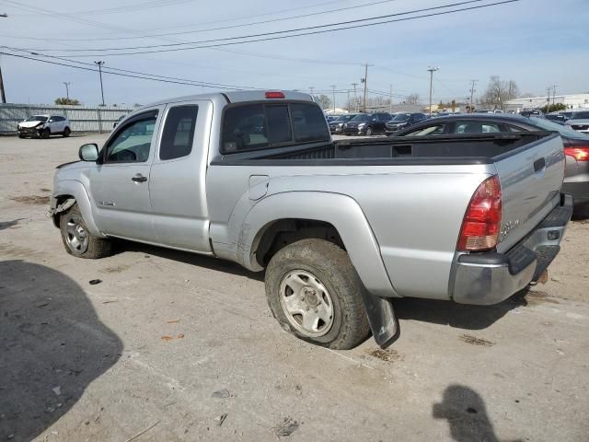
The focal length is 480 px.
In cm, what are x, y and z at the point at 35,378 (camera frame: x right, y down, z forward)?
(-179, 109, 334)

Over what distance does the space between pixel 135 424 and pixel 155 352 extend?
897 mm

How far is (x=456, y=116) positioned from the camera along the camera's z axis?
786 cm

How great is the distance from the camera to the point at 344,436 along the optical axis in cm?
268

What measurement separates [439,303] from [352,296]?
150 cm

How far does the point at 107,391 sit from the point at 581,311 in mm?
3866

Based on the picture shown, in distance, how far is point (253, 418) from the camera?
286cm

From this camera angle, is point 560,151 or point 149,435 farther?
point 560,151

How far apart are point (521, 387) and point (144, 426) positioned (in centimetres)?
234

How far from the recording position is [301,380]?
127 inches

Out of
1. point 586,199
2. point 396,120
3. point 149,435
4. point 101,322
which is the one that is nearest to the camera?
point 149,435

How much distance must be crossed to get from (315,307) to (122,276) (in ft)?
9.00

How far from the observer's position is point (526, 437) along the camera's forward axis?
2.60m

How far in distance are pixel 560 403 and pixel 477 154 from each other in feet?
8.60

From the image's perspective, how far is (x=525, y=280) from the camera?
311 cm

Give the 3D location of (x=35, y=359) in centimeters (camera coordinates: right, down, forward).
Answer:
(-194, 104, 361)

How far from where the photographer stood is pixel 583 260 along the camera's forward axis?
5543mm

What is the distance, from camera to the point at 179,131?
4520 millimetres

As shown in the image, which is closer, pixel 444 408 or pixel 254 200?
pixel 444 408

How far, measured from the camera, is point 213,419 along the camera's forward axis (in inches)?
113

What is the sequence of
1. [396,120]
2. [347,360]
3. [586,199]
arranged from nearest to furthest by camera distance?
[347,360] < [586,199] < [396,120]

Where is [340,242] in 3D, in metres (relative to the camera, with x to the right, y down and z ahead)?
(0.36, 0.17, 3.73)

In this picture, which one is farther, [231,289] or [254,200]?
[231,289]
